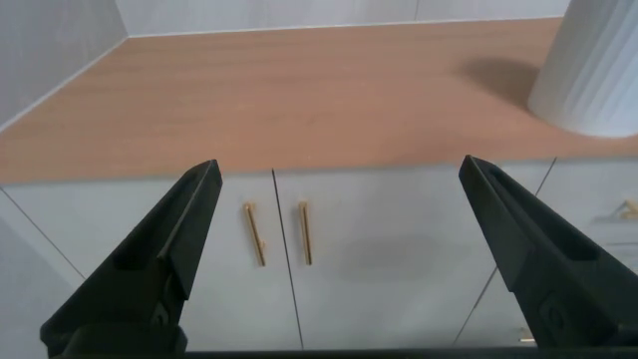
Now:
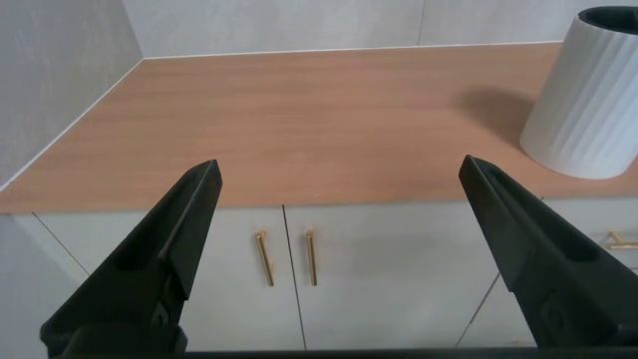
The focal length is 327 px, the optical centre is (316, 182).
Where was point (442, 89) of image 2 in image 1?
[441, 59]
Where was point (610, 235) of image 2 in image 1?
[625, 205]
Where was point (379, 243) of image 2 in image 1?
[378, 216]
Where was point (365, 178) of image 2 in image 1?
[362, 141]
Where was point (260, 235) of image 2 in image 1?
[249, 206]
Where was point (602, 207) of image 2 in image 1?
[616, 173]
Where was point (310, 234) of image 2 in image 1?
[303, 206]
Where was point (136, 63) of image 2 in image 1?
[120, 40]
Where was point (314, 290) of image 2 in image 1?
[309, 271]
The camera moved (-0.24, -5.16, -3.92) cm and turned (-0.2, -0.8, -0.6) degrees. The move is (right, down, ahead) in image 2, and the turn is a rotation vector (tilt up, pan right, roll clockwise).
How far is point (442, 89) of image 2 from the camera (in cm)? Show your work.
In image 1: (441, 59)
Lens distortion: small
Corrected for the turn = (441, 59) rotated by (0.2, 0.8, 0.6) degrees = (448, 58)
Shift in y = 58 − 89 = -31 px
Pixels from centre = 58 − 182 = -124 px
Depth = (focal length × move down − pixels from centre × move ahead) / shift = (327 × (-5.16) − (-124) × (-3.92)) / (-31) = (-1687.32 − 486.08) / (-31) = -2173.4 / (-31) = 70.1 cm
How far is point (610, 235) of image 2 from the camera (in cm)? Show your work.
In image 1: (625, 205)
Lens distortion: small
Corrected for the turn = (625, 205) rotated by (0.2, 0.8, 0.6) degrees = (633, 207)
Shift in y = 207 − 235 = -28 px
Pixels from centre = 207 − 182 = 25 px
Depth = (focal length × move down − pixels from centre × move ahead) / shift = (327 × (-5.16) − 25 × (-3.92)) / (-28) = (-1687.32 − (-98)) / (-28) = -1589.32 / (-28) = 56.8 cm
